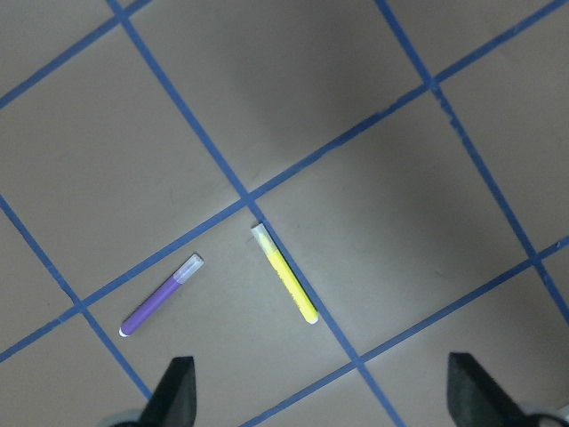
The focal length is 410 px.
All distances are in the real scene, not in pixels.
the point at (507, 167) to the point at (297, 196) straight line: 23.5 cm
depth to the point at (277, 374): 49.9 cm
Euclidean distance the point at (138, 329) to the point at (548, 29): 56.6 cm
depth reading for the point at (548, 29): 43.5 cm
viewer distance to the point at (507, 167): 45.8 cm
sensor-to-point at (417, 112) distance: 45.0 cm
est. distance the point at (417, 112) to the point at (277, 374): 34.5 cm
